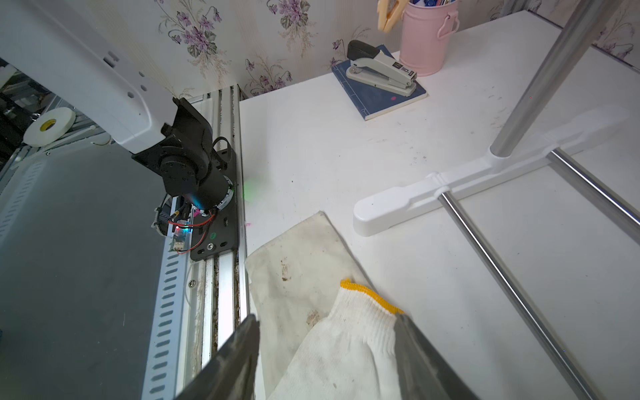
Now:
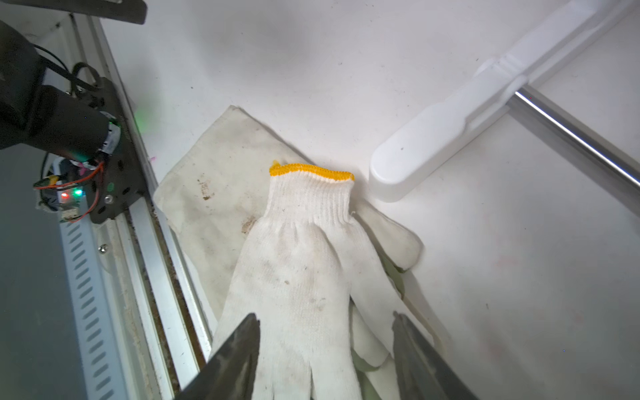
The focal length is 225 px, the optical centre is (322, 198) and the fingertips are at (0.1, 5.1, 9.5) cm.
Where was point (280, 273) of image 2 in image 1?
[329, 374]
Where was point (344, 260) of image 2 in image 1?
[384, 387]
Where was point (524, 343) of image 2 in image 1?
out of view
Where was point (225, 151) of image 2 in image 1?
[308, 248]
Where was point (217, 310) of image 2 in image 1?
[269, 384]
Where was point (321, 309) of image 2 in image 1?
out of view
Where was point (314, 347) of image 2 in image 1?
out of view
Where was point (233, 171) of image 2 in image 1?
[310, 266]
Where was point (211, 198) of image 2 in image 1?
[288, 281]
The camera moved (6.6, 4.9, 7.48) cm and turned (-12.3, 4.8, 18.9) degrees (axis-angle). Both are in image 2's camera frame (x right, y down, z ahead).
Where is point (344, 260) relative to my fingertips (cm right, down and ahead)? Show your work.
Match in image 1: (384, 387)
Lens distortion: small, but non-square pixels can throw off triangulation
Depth by eye ≈ 17.5 cm
Right of the camera ≈ 1.8 cm
Down from the camera ≈ 4.5 cm
Offset = (right, down, depth) - fingertips = (1.8, 4.5, 17.5) - (0.1, 5.1, 9.5) = (1.7, -0.6, 8.0) cm
Between the fingers? no
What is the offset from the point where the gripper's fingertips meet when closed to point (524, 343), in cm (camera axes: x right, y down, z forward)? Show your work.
Match in image 1: out of view, so can't triangulate
Depth by eye ≈ 15.3 cm
Right of the camera ≈ 13.8 cm
Down from the camera ≈ 9.2 cm
Offset = (right, down, depth) - fingertips = (13.8, 9.2, 15.3) - (0.1, 5.1, 9.5) = (13.7, 4.1, 5.8) cm
Between the fingers? no
